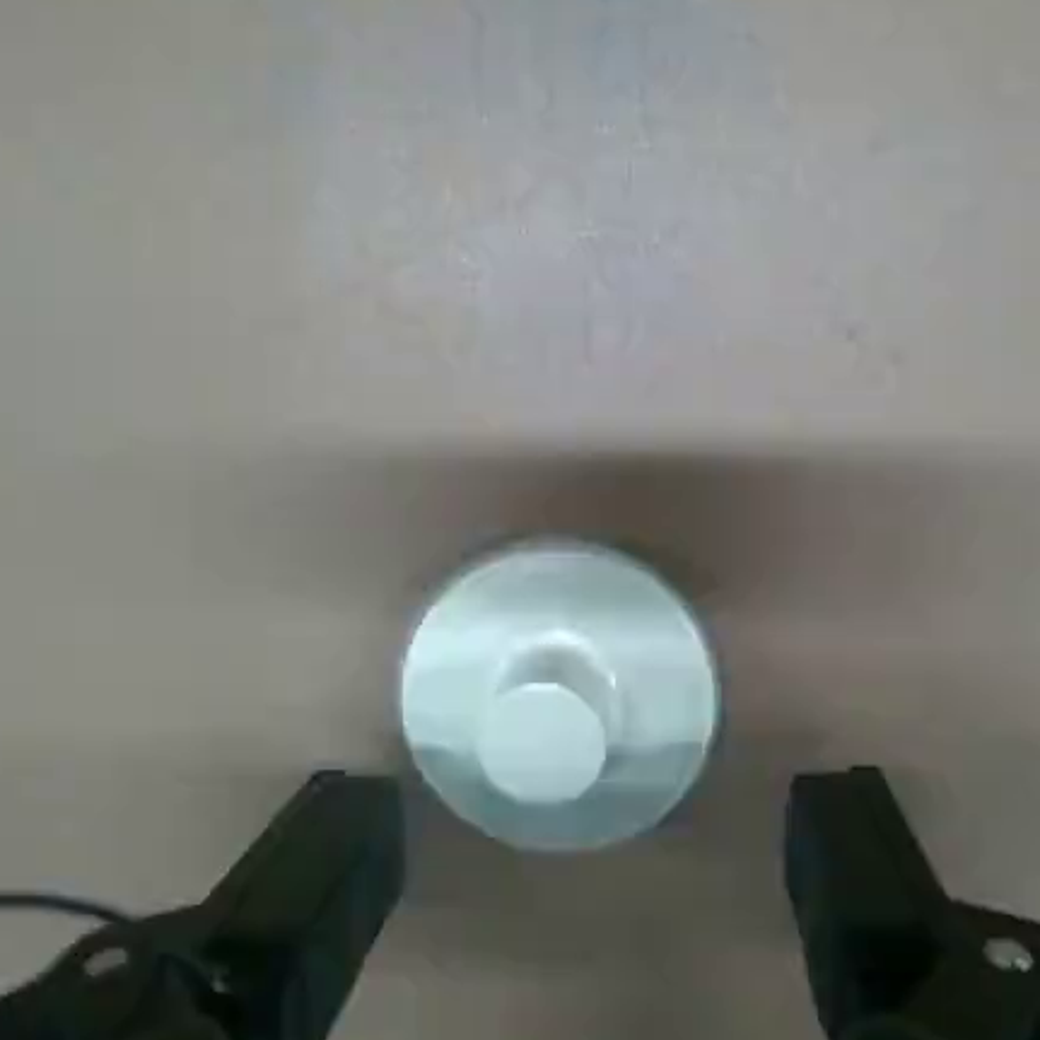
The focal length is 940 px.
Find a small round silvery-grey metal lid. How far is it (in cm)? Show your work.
Position in the image: (553, 676)
Edges: (447, 585), (669, 806)
Size in the image = √((669 − 447)² + (806 − 585)²) = 313 px
True size ≈ 5.9 cm
Distance from the camera = focal length × true size / size in the image = 940 × 5.9 / 313 = 17.7 cm
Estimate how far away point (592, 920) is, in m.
0.190
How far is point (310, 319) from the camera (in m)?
0.175
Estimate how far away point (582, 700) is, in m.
0.161
